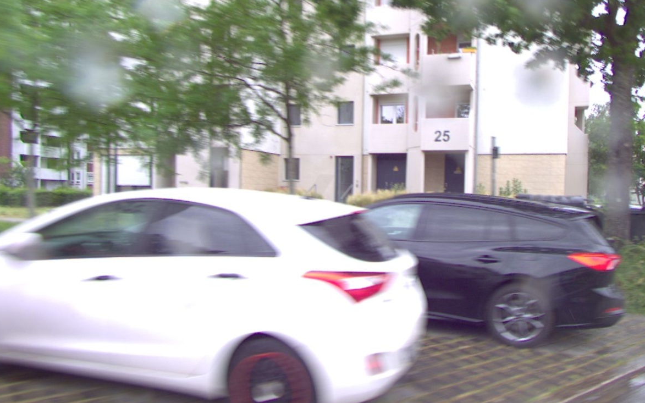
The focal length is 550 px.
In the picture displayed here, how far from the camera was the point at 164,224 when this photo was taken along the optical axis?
385 centimetres

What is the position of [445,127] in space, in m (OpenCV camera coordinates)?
(5.19, -2.99, 22.62)

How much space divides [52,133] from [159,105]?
15.3 feet

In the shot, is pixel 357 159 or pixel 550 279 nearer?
pixel 550 279

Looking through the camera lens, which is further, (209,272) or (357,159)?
(357,159)

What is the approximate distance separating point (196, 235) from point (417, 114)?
879 inches

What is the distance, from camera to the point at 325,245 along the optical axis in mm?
3484

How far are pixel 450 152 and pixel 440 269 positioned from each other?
19733mm

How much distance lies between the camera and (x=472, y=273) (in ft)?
18.1

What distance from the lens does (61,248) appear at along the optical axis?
4.13m

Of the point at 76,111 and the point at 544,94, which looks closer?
the point at 76,111

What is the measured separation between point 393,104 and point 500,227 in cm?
2072

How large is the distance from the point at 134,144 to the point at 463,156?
609 inches

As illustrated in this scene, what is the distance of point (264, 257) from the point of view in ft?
11.6

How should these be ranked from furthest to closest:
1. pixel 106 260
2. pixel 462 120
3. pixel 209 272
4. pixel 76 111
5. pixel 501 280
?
pixel 462 120 > pixel 76 111 > pixel 501 280 > pixel 106 260 > pixel 209 272

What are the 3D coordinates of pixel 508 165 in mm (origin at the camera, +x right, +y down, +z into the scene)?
(8204, -1527, 23512)

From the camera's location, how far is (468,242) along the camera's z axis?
5580 millimetres

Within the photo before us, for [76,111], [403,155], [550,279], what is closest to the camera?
[550,279]

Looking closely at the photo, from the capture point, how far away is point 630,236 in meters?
8.25

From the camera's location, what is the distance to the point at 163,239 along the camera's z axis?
3.86m

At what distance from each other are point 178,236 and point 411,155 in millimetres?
21030

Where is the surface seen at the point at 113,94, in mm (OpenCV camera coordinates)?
(-3496, -1731, 9538)

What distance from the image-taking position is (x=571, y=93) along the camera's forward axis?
2651 centimetres
